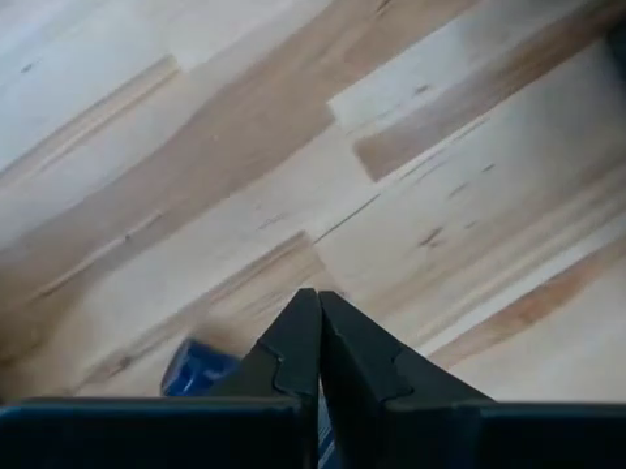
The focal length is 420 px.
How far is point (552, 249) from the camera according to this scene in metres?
0.24

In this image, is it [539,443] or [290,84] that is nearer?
[539,443]

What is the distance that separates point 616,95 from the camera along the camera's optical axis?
0.23 metres

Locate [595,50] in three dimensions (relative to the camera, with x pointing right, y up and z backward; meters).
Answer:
(0.139, 0.092, -0.223)

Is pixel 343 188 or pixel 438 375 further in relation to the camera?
pixel 343 188

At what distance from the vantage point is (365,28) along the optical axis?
0.20m

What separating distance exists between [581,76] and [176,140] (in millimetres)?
204

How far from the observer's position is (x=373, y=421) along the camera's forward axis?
0.200ft

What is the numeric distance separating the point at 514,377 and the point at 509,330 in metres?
0.03

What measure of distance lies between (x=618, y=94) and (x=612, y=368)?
0.15 meters

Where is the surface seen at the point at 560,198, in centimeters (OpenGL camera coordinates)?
(12.8, 1.9, -23.2)

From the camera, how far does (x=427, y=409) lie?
0.149 ft

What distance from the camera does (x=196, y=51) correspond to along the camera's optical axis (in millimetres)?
193

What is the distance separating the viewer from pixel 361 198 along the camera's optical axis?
0.709 feet

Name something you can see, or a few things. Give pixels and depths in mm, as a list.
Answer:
- loose tube [196,369]: 187 mm

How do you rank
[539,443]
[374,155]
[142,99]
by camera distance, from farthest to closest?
[374,155]
[142,99]
[539,443]

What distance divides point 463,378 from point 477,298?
46 mm

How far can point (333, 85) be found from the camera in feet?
0.68
